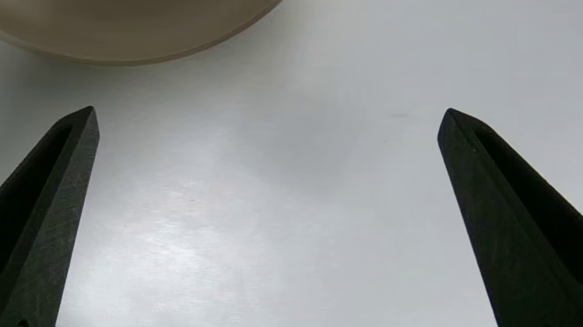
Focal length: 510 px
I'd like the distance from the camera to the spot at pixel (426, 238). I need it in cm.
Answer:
32.3 centimetres or so.
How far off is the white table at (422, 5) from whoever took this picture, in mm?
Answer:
Looks like 296 millimetres.
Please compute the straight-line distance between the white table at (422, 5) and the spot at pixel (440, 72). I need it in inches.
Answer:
1.6 inches
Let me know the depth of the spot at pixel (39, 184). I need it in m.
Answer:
Roughly 0.095 metres.
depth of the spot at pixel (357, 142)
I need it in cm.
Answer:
About 29.8 centimetres from the camera.
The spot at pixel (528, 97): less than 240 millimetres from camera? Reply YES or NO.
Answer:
NO
